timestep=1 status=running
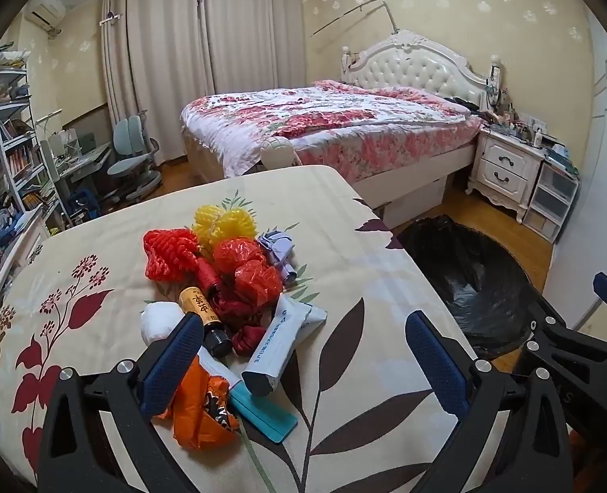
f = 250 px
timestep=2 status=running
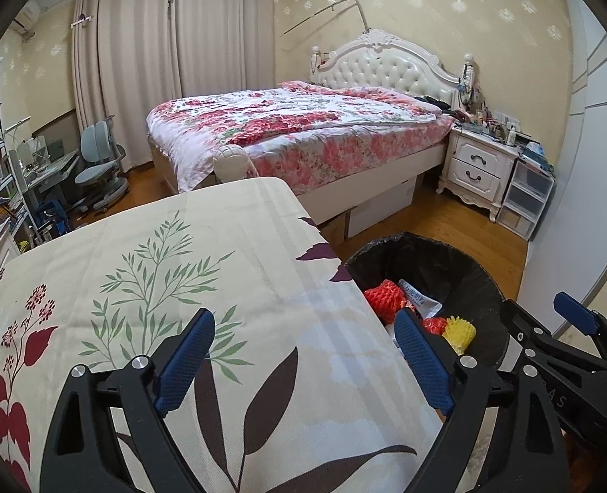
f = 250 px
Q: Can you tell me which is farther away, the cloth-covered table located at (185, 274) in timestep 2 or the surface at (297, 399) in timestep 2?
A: The cloth-covered table located at (185, 274) in timestep 2
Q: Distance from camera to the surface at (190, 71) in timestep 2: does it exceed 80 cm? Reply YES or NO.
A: YES
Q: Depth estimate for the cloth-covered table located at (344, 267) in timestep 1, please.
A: Roughly 24.6 cm
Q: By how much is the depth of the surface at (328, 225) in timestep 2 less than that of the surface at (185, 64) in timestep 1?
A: 83.8 cm
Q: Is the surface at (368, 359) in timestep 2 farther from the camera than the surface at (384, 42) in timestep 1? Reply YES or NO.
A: NO
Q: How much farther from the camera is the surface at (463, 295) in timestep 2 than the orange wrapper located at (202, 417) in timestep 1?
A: 23.3 cm
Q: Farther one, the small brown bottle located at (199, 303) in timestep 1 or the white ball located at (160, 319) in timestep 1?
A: The small brown bottle
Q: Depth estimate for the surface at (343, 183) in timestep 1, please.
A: Roughly 39.5 cm
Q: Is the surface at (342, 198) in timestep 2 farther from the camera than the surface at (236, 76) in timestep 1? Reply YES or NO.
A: NO
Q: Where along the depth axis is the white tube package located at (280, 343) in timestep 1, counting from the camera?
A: Roughly 14.7 cm
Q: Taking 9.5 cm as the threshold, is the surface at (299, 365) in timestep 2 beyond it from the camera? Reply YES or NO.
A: YES
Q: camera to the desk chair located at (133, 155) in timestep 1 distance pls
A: Roughly 192.4 cm
